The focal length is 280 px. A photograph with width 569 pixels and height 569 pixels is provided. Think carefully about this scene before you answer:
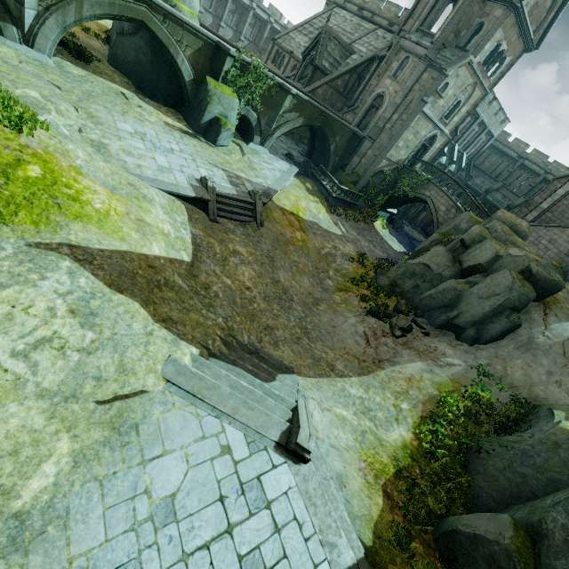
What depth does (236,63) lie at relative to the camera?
60.5 feet

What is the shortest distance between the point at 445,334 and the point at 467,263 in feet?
14.9

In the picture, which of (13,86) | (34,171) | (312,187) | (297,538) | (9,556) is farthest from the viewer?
(312,187)

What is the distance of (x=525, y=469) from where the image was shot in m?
8.67

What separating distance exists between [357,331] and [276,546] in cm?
969

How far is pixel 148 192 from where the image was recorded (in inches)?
452

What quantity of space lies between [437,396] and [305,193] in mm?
19420

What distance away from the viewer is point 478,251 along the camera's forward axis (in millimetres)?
15727

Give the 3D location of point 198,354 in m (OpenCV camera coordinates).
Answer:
(-2.40, 1.95, 7.95)

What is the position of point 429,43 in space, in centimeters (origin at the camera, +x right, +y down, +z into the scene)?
(1240, -2059, 2427)

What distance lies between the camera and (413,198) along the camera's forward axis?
101 ft

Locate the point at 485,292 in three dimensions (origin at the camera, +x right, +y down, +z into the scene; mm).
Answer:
(9644, 362, 13625)

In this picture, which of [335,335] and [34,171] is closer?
[34,171]

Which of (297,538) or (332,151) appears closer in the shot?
(297,538)

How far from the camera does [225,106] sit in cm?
1881

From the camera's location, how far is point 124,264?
8.05 metres

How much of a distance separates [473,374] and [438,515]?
6292 mm

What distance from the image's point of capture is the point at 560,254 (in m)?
21.2

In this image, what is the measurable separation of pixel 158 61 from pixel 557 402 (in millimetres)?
27223

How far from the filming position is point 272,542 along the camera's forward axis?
5734 mm

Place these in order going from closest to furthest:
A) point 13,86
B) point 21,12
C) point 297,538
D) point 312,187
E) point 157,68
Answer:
point 297,538 < point 13,86 < point 21,12 < point 157,68 < point 312,187

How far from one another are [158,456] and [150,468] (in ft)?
0.80

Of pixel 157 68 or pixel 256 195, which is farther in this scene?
pixel 157 68
